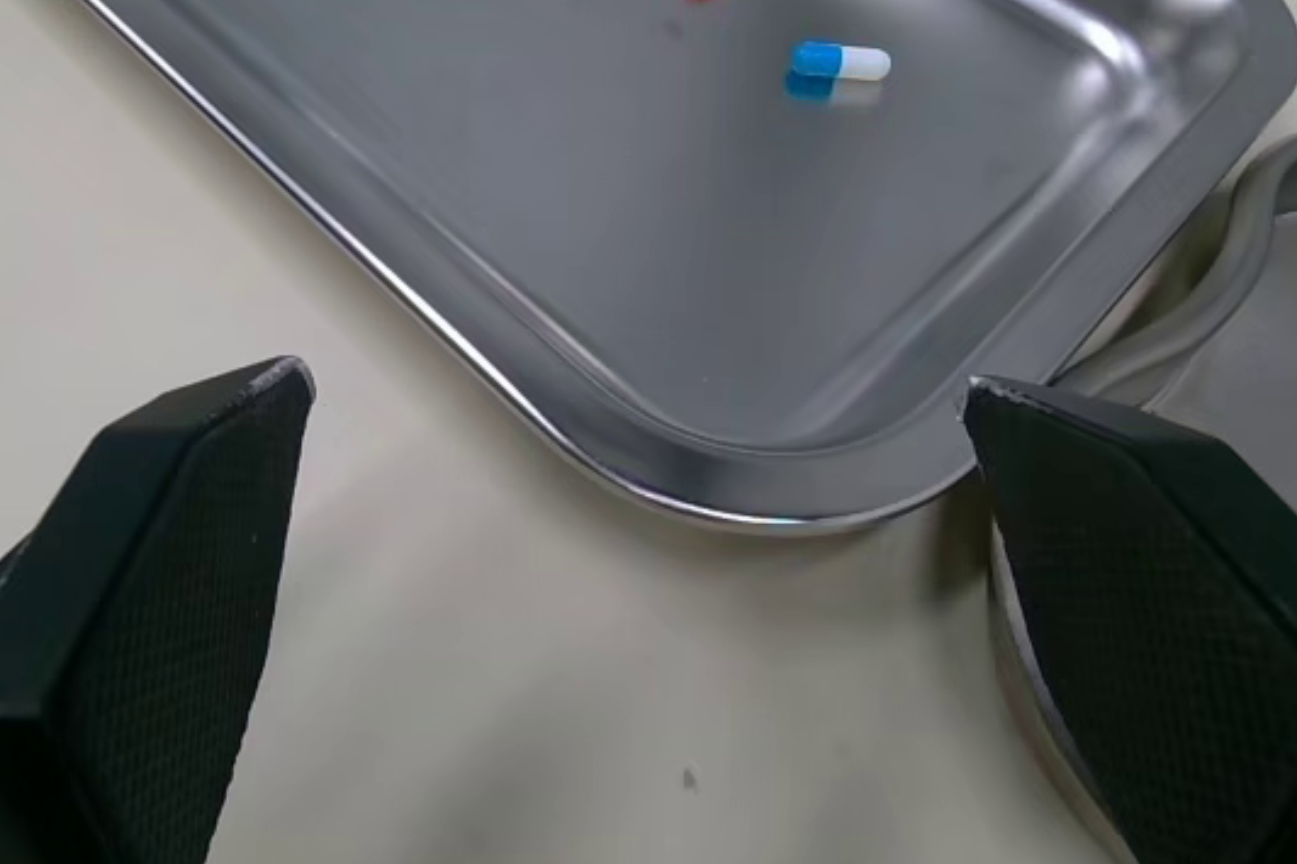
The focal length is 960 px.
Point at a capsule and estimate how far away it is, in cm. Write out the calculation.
Location: (818, 59)
Edges: (792, 57), (889, 65)
Size in the image = √((889 - 792)² + (65 - 57)²) = 97 px
True size ≈ 2.3 cm
Depth = focal length · true size / size in the image = 960 · 2.3 / 97 = 22.8 cm
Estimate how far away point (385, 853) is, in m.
0.125
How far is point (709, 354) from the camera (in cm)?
17.7
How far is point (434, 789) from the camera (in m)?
0.131
